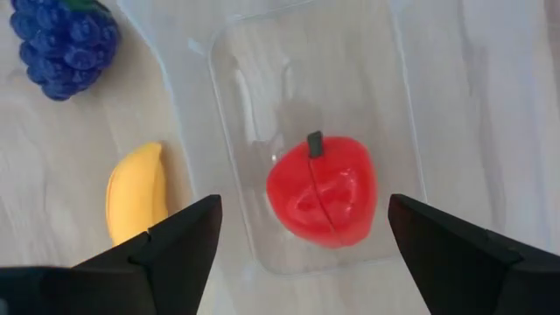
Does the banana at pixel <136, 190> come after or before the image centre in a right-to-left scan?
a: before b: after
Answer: b
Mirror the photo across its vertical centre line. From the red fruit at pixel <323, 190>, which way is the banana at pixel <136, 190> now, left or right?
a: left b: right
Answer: b
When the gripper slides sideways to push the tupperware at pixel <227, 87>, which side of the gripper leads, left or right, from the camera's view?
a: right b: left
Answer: b
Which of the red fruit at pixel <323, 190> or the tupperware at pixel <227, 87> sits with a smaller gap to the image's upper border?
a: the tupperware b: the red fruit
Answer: a
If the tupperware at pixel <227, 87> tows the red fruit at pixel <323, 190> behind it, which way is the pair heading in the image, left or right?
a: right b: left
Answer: b
